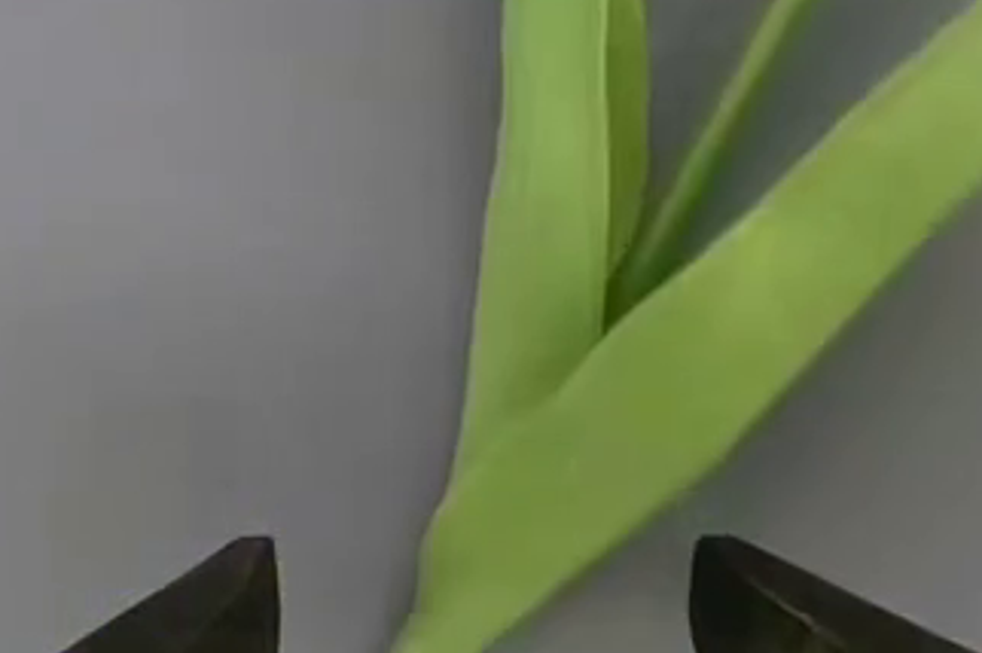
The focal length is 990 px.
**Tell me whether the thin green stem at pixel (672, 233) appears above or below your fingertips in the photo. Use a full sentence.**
The thin green stem at pixel (672, 233) appears above the fingertips in the photo.

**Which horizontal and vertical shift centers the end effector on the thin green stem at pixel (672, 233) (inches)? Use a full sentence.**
Centering the claw on the thin green stem at pixel (672, 233) means moving it 0.8 inches right and 1.4 inches up.

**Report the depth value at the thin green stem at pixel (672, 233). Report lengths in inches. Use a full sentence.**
Relative to the camera, the thin green stem at pixel (672, 233) sits at a depth of 4.3 inches.

